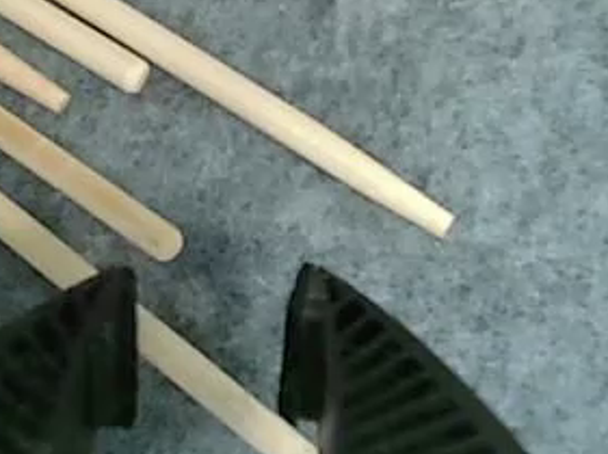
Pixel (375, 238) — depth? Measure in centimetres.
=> Approx. 14.8 cm.
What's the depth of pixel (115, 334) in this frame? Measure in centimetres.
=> Approx. 11.6 cm.
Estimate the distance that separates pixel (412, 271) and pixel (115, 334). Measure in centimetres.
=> Approx. 5.0 cm.
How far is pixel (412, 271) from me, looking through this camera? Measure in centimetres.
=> Approx. 14.8 cm.
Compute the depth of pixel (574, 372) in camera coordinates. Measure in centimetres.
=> Approx. 14.6 cm.
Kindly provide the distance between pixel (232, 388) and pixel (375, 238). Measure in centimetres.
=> Approx. 3.0 cm.
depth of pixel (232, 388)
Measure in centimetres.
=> Approx. 14.2 cm.
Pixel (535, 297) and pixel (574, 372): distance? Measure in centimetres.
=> Approx. 1.1 cm.
